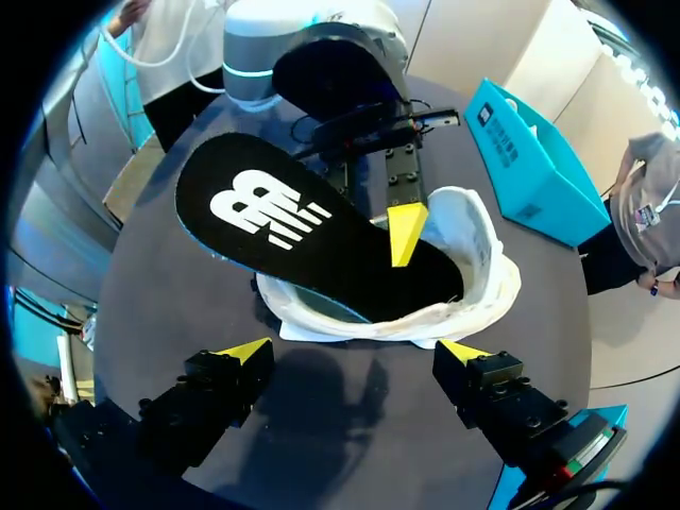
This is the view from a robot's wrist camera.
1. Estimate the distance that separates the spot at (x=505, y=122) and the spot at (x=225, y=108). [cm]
roughly 58.6 cm
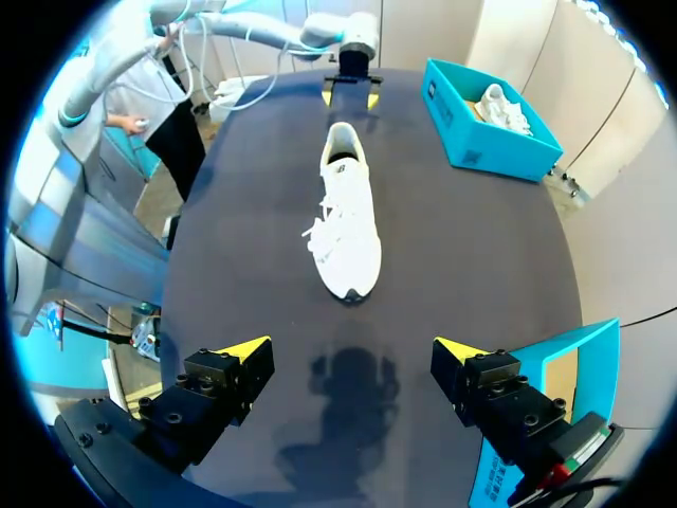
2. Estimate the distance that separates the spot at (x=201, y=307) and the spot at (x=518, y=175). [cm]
roughly 78.7 cm
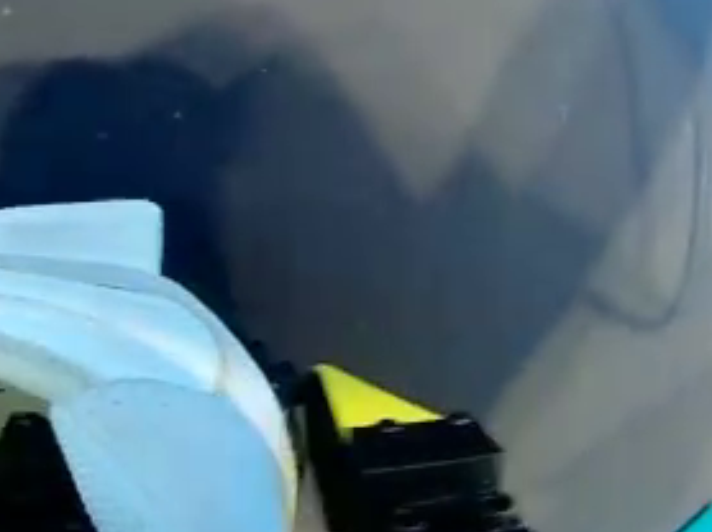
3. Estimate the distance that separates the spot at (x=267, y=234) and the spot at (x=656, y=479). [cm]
roughly 30.2 cm
